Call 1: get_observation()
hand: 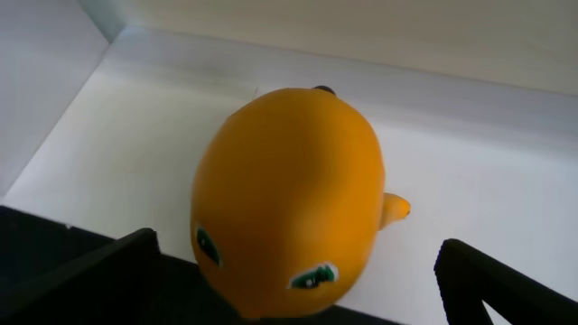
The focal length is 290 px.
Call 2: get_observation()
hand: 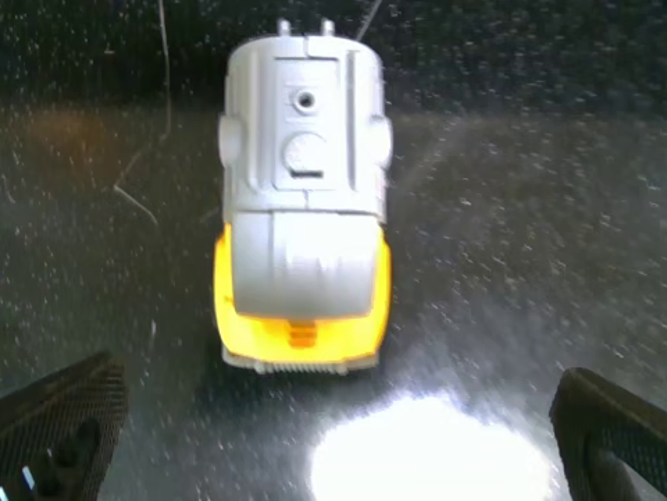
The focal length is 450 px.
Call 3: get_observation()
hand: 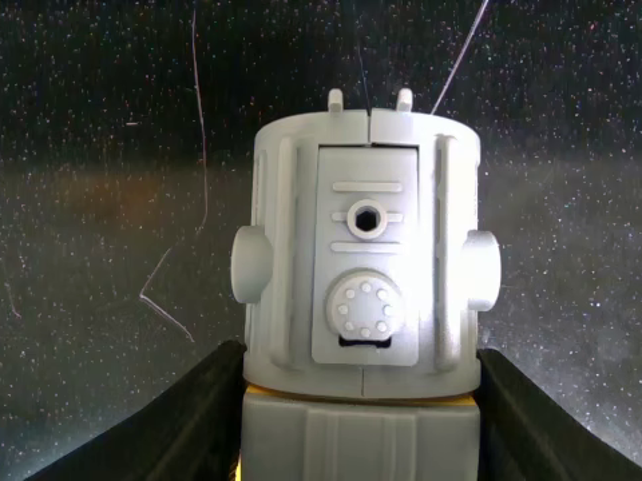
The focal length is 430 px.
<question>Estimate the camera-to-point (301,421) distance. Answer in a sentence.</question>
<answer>Relative to the camera, point (301,421) sits at a depth of 0.073 metres.</answer>
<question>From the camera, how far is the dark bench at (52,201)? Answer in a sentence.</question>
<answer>The dark bench at (52,201) sits 0.151 metres from the camera.</answer>
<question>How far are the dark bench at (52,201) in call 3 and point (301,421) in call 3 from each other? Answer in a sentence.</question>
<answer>A string stretched from the dark bench at (52,201) in call 3 to point (301,421) in call 3 would measure 0.126 metres.</answer>
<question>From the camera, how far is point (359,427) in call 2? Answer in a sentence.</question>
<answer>Measured from the camera, point (359,427) in call 2 is 0.182 metres away.</answer>
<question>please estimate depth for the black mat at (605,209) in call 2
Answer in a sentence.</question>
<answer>In camera coordinates, the black mat at (605,209) in call 2 has a depth of 0.204 metres.</answer>
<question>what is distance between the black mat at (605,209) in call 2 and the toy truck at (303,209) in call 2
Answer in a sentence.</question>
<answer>As the crow flies, the black mat at (605,209) in call 2 to the toy truck at (303,209) in call 2 is 0.154 metres.</answer>
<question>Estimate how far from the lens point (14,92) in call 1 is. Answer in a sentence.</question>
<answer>Seen from the camera, point (14,92) in call 1 lies at a depth of 0.219 metres.</answer>
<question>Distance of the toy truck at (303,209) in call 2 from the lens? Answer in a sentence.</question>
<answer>The toy truck at (303,209) in call 2 is at a depth of 0.120 metres.</answer>
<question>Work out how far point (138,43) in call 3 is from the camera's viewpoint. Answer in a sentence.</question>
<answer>Point (138,43) in call 3 is at a depth of 0.158 metres.</answer>
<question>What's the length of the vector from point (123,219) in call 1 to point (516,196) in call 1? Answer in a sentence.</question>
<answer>Going straight from point (123,219) in call 1 to point (516,196) in call 1 covers 0.277 metres.</answer>
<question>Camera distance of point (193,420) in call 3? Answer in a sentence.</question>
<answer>From where the picture was taken, point (193,420) in call 3 is about 0.064 metres away.</answer>
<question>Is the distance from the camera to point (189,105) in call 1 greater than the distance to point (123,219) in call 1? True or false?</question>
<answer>True</answer>
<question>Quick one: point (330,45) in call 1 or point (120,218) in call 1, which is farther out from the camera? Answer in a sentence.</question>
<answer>Between point (120,218) in call 1 and point (330,45) in call 1, the greater distance from the camera belongs to point (330,45) in call 1.</answer>
